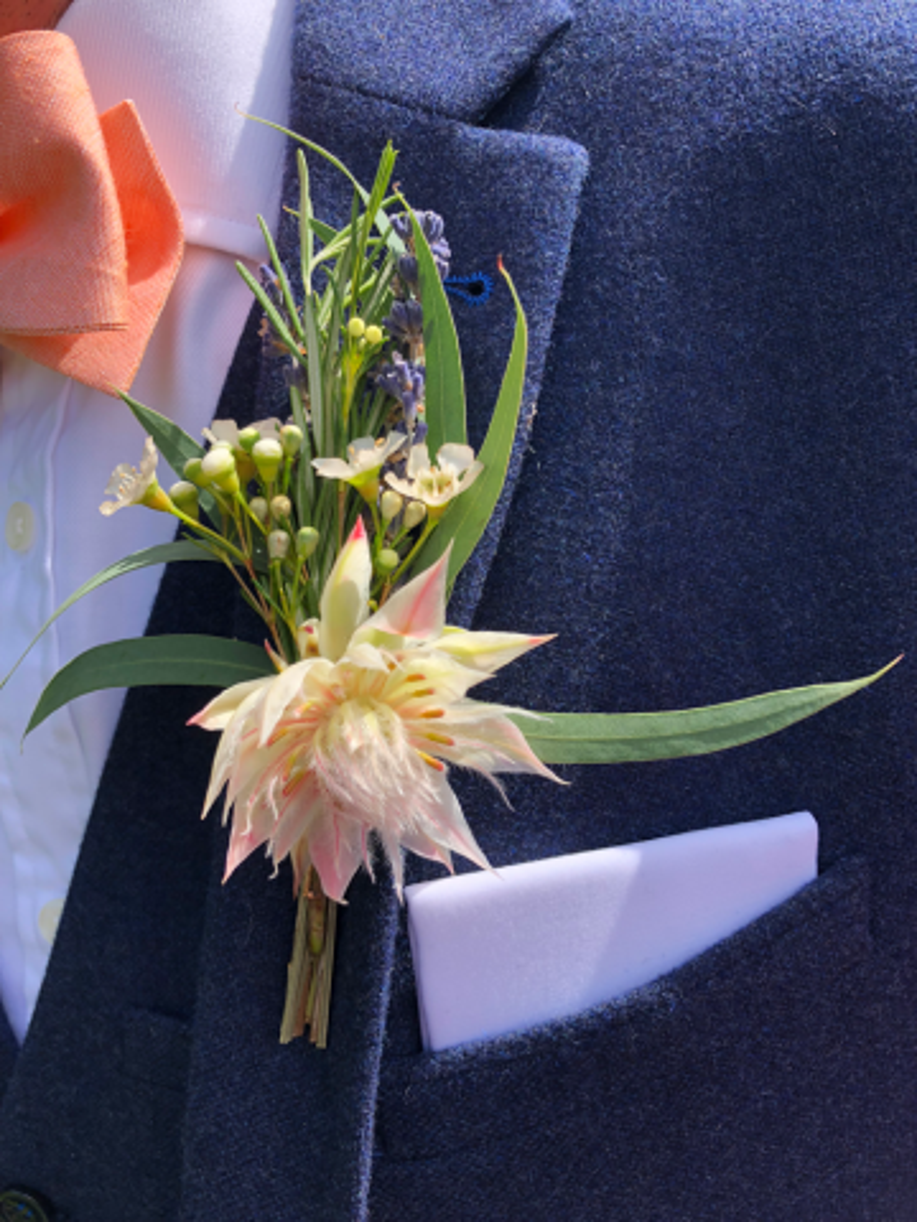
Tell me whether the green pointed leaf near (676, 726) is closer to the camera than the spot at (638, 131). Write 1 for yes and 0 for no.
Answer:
1
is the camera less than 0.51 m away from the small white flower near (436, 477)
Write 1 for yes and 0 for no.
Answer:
1
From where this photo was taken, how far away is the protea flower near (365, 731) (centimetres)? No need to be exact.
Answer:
approx. 25 cm
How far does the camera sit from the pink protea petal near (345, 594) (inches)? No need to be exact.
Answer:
approx. 10 in
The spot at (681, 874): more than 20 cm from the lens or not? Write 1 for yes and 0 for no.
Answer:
1
